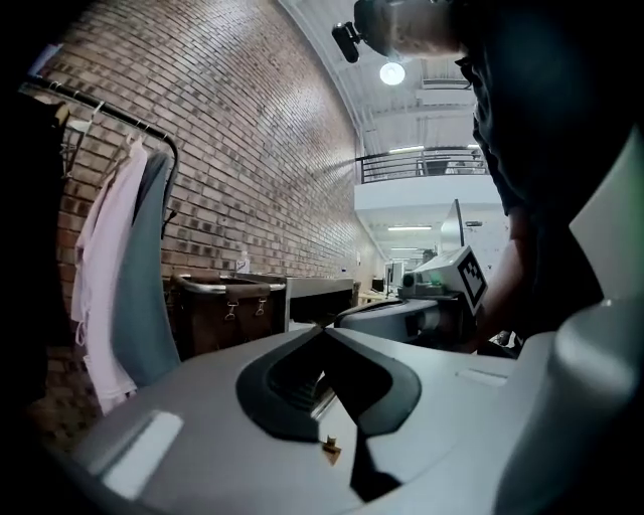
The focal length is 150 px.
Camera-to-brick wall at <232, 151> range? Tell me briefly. Roughly 75.2 cm from the viewpoint.
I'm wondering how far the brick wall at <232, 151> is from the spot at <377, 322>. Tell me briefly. 112.1 cm or so.
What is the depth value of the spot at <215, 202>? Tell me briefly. 70.4 cm from the camera.
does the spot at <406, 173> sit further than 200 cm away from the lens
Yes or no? yes
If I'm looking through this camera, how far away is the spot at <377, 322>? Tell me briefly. 12.7 cm or so.
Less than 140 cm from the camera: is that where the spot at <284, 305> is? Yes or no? yes
